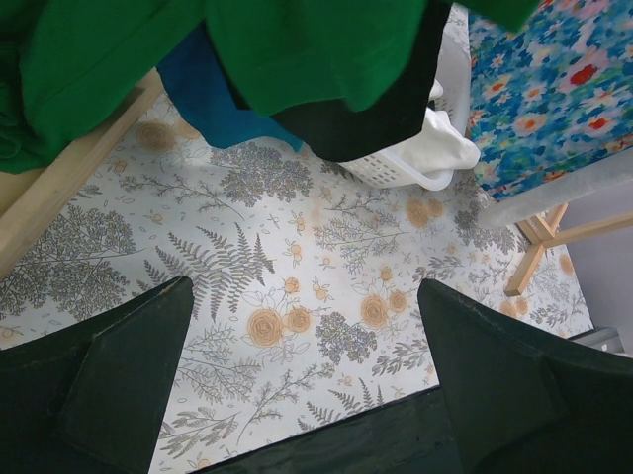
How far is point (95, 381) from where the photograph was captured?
83mm

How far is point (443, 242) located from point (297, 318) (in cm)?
27.4

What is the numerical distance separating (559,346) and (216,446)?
1.172 feet

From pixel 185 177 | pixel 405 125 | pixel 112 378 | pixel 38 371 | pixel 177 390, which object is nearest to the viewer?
pixel 38 371

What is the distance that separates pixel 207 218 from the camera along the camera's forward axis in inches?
16.52

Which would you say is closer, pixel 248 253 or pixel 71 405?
pixel 71 405

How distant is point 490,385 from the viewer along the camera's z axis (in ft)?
0.302

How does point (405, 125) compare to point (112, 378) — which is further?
point (405, 125)

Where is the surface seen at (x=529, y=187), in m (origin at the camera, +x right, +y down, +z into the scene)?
(0.251, -0.061, 0.438)

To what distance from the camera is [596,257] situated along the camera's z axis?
0.743m

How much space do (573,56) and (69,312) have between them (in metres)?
0.574

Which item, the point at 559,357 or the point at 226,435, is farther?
the point at 226,435

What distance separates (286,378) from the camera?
0.411 m

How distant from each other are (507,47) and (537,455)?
567mm

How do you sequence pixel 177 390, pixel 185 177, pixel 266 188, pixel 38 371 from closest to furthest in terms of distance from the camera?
pixel 38 371 < pixel 177 390 < pixel 185 177 < pixel 266 188

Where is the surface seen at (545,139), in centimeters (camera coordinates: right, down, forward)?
(24.8, -10.6, 40.2)

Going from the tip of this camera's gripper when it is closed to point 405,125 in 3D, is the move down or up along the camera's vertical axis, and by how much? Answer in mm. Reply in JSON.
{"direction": "up", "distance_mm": 85}

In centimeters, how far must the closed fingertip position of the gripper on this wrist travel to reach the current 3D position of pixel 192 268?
27.5

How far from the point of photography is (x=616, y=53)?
0.385 m

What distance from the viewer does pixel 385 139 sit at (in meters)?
0.234

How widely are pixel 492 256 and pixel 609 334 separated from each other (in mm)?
323

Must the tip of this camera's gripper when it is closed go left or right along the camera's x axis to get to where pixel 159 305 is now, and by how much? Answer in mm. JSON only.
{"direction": "left", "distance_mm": 44}

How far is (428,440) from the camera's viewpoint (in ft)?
1.555

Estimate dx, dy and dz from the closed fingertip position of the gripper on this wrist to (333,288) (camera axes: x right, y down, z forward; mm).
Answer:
(32, 40, 320)

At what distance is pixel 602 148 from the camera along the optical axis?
36.8 cm

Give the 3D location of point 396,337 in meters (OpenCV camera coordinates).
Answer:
(0.111, 0.123, 0.493)

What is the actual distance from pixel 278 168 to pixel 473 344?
0.405 meters
